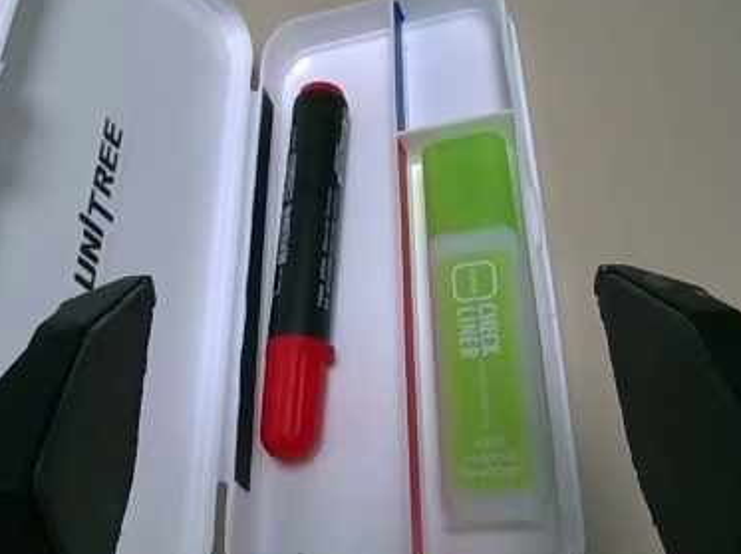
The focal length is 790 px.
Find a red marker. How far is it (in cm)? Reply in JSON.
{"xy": [298, 350], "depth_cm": 21.0}
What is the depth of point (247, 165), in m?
0.252
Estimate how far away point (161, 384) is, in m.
0.204
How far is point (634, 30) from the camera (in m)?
0.245
